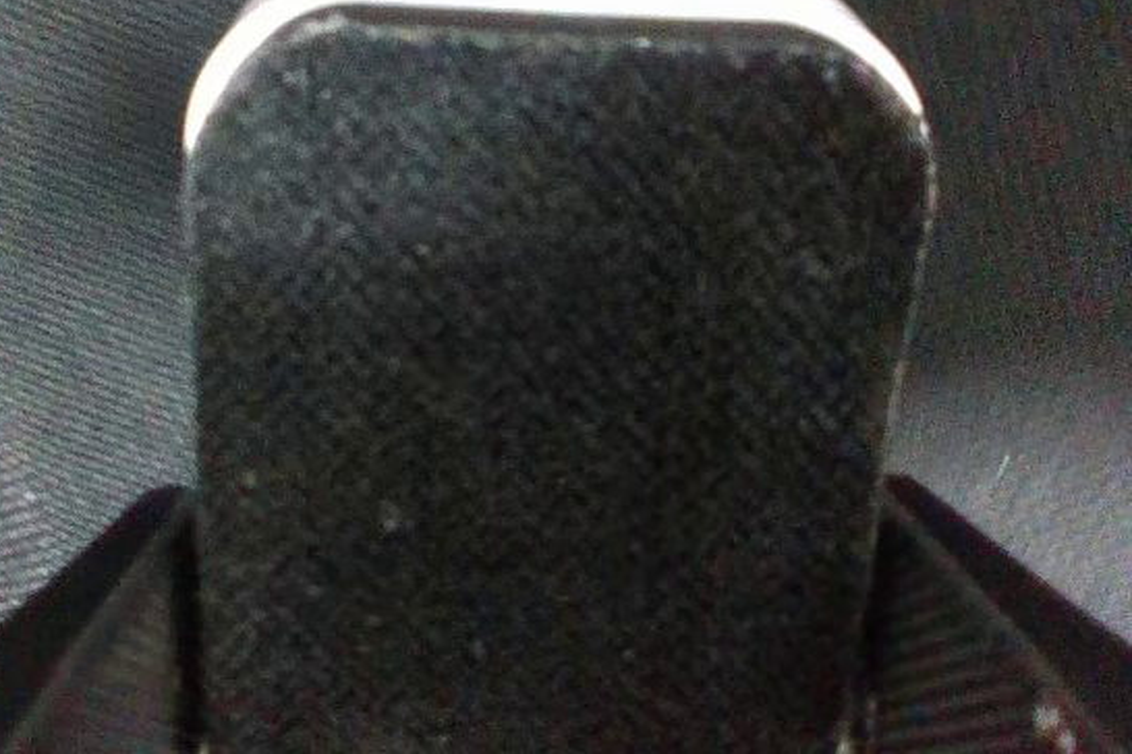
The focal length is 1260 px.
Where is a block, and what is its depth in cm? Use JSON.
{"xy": [550, 299], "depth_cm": 9.4}
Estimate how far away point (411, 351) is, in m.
0.095
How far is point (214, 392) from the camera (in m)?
0.096
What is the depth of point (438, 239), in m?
0.093
